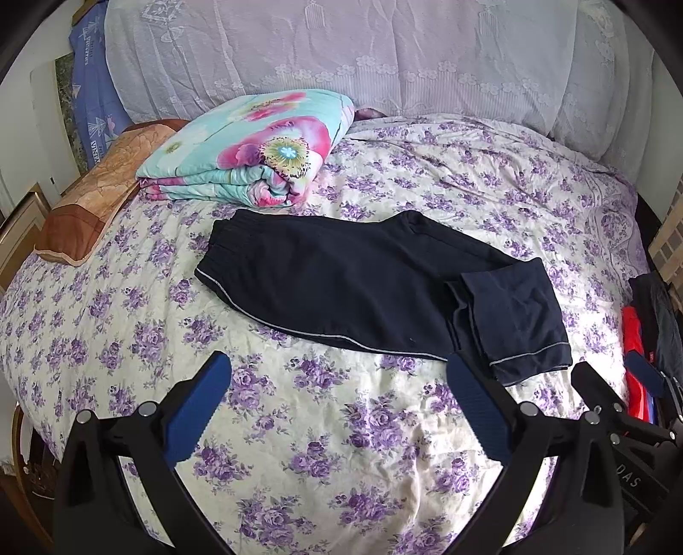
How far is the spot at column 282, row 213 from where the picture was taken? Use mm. Approx. 443 mm
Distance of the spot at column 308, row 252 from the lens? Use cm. Approx. 35 cm
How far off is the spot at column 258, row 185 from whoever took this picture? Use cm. Approx. 43 cm
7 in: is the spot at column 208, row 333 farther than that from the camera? Yes
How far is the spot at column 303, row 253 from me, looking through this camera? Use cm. Approx. 35 cm
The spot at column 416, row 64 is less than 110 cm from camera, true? Yes
